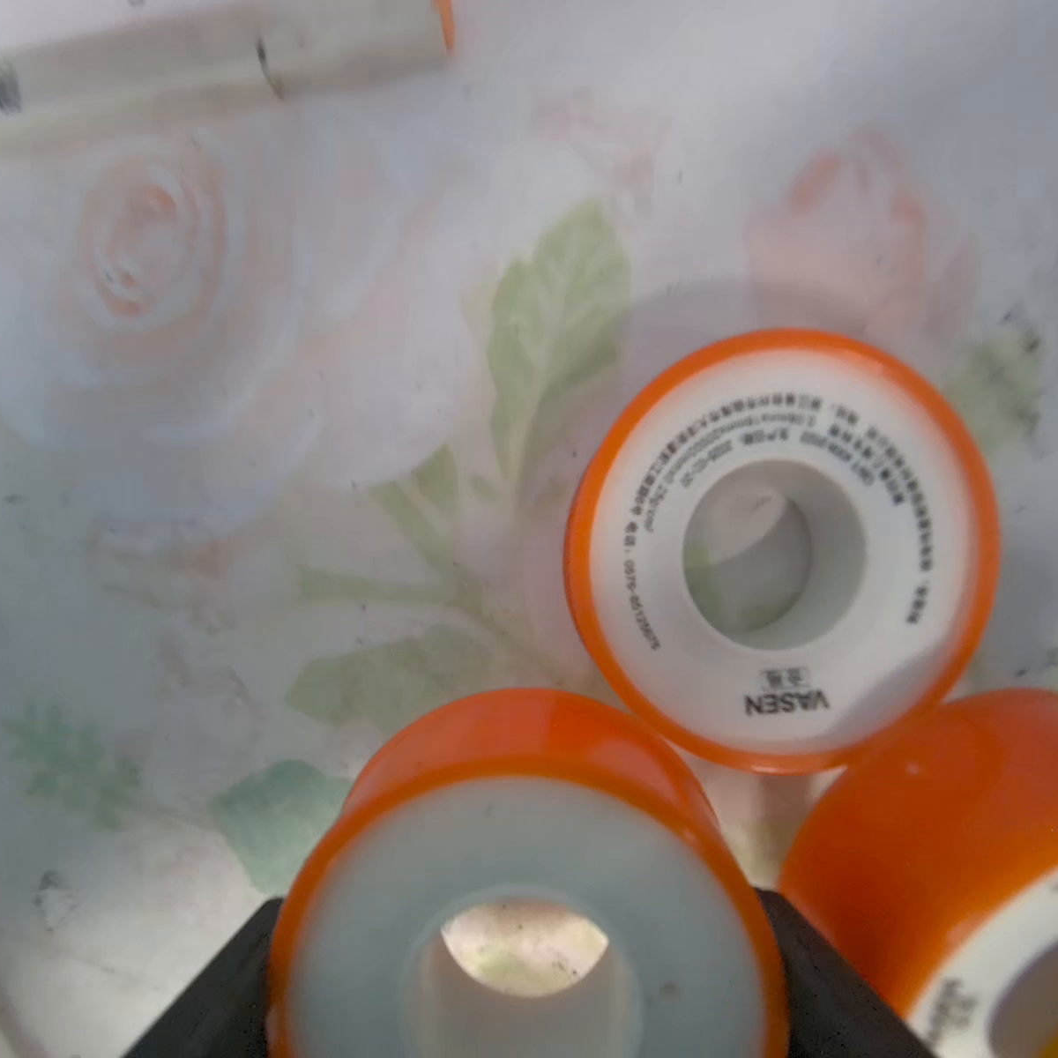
Operator: In the camera image, is it false that the orange-flanged white sealing-tape spool near (793,409) isn't on the orange-flanged sealing tape spool near (1017,865)'s left?
Robot: yes
Operator: Reading the picture like a line of English text, which of the orange-flanged sealing tape spool near (1017,865) or the orange-flanged white sealing-tape spool near (793,409) would you reach last?
Robot: the orange-flanged sealing tape spool
